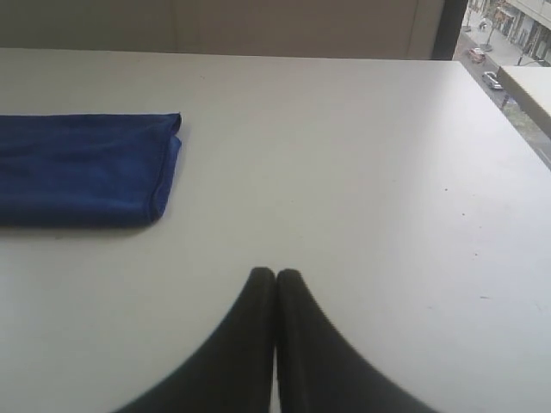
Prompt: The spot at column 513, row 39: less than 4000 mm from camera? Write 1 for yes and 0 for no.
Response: 1

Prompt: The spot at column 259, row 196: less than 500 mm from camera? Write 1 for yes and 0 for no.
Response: 1

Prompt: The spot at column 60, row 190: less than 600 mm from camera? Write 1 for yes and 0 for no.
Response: 1

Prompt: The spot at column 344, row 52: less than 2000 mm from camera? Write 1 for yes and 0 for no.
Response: 1

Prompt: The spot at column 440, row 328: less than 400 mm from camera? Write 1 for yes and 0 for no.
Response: 1

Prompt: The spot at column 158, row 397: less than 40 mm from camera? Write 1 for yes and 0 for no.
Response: 0

